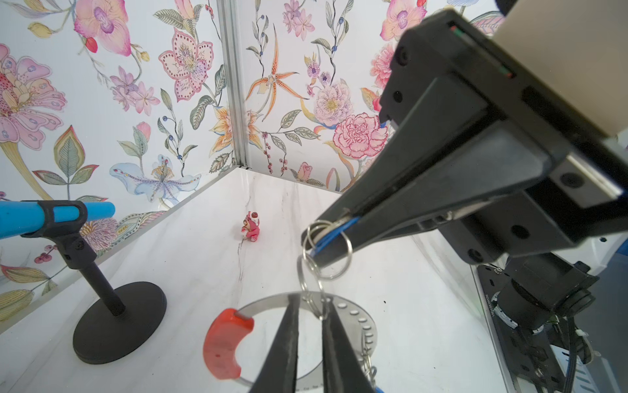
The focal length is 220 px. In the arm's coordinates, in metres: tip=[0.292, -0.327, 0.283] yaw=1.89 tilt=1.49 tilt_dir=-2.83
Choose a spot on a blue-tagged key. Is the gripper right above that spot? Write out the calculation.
Blue-tagged key: at (334, 231)
Going straight down, the gripper lands at: (308, 318)
Offset right in the picture ~ 0.008 m
Offset up in the picture ~ 0.005 m
Picture right, in the arm's axes = (cos(yaw), sin(yaw)) = (cos(1.89), sin(1.89)) = (-0.314, 0.949)
Picture up, in the arm's axes = (-sin(yaw), cos(yaw)) = (-0.949, -0.314)
Move = offset right * picture right + offset up * picture up = 0.008 * (-0.314, 0.949) + 0.005 * (-0.949, -0.314) = (-0.007, 0.006) m
Target = tip + move = (0.292, -0.327) + (-0.007, 0.006) = (0.285, -0.321) m
Length of the move = sqrt((-0.007)**2 + 0.006**2) = 0.009 m
Lined up (within 0.02 m)? 0.009 < 0.02, so yes
